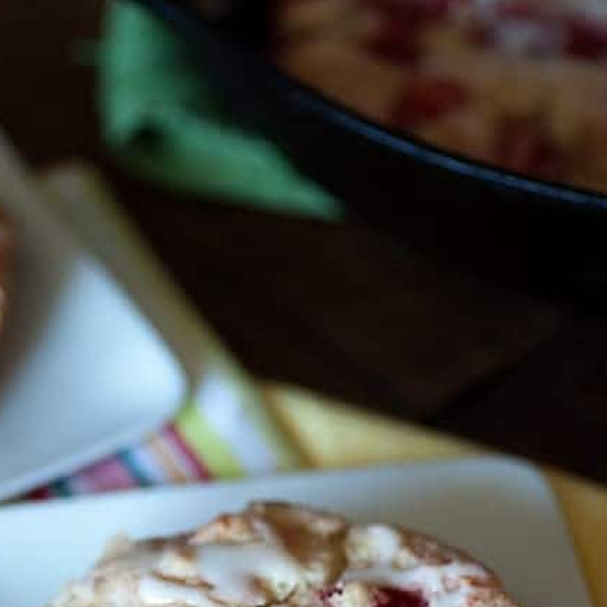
Tell me the distance from the viewpoint to the green cloth napkin near [187, 123].
Options: 1.253 m | 0.596 m
0.596 m

